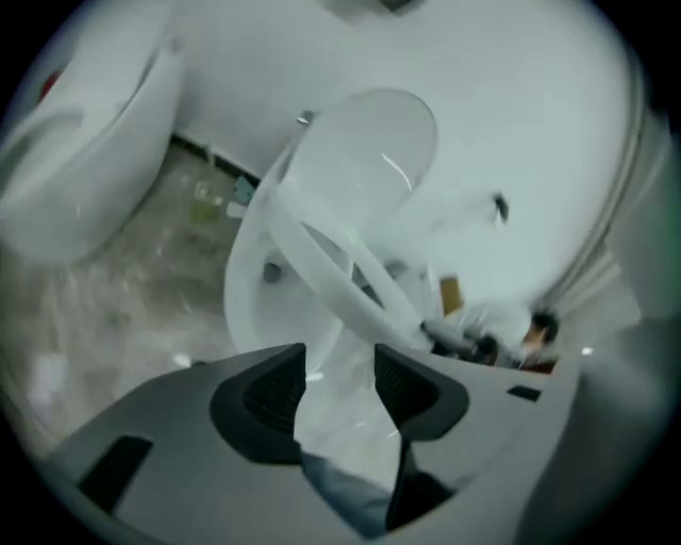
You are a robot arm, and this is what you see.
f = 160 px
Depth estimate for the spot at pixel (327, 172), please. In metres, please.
Maybe 0.410 m.
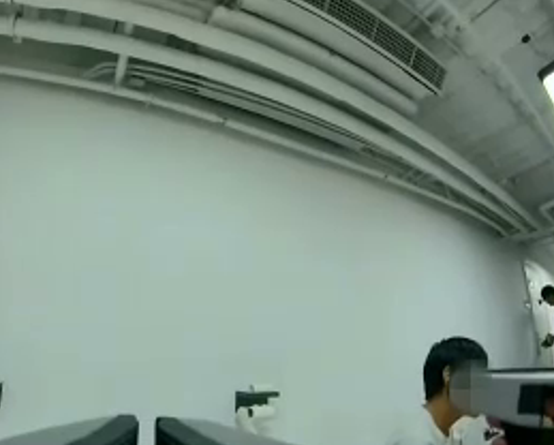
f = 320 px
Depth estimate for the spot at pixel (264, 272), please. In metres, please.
Maybe 1.628 m.
